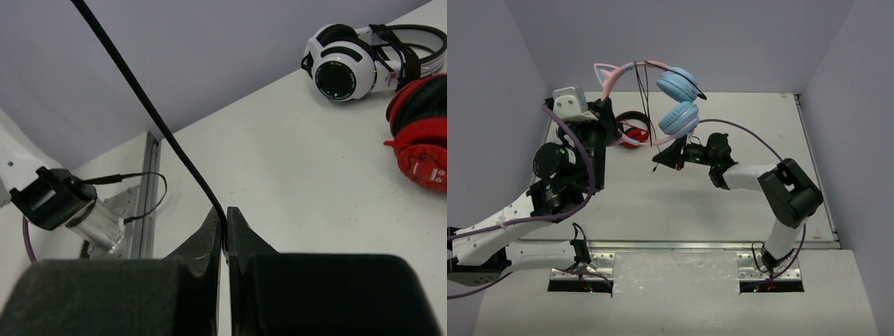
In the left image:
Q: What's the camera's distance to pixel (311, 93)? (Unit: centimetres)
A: 51.1
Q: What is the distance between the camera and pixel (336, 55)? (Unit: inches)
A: 15.6
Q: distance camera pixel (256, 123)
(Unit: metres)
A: 0.528
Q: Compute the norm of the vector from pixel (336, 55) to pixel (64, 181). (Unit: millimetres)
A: 429
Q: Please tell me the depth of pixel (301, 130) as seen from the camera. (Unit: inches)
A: 18.1
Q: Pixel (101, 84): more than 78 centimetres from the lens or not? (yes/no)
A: No
